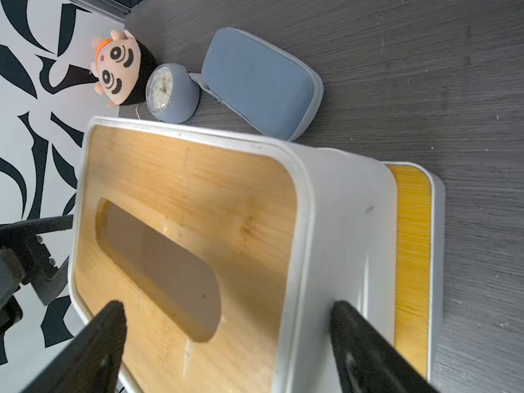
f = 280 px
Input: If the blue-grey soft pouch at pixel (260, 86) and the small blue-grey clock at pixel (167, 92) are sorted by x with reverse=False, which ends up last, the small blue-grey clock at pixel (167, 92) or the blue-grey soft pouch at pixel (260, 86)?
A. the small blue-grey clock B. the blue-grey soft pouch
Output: B. the blue-grey soft pouch
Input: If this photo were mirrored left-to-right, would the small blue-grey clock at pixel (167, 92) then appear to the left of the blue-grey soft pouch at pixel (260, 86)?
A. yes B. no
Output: B. no
